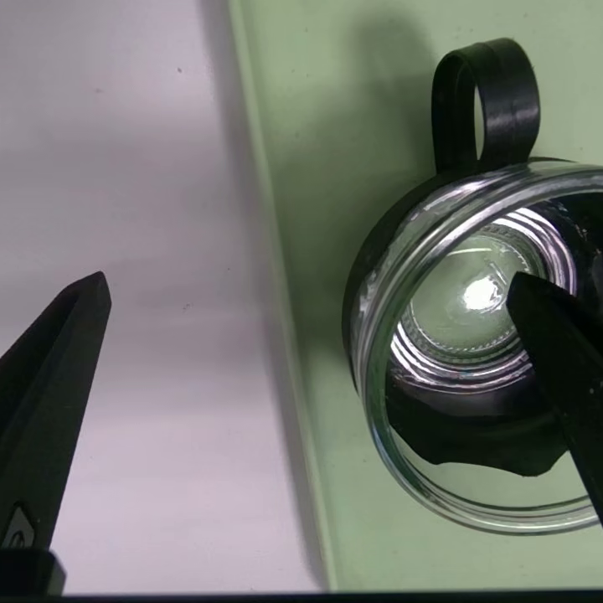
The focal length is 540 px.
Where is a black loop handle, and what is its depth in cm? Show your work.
Pixel: (486, 68)
Opposite edges: (479, 43), (490, 169)
Span in the image = sqrt((490 - 479)^2 + (169 - 43)^2) = 126 px
Real span ≈ 2.4 cm
Distance from the camera = focal length * real span / span in the image = 540 * 2.4 / 126 = 10.3 cm
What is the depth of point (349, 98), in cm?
13.5
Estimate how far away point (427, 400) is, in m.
0.139
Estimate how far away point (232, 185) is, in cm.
14.4
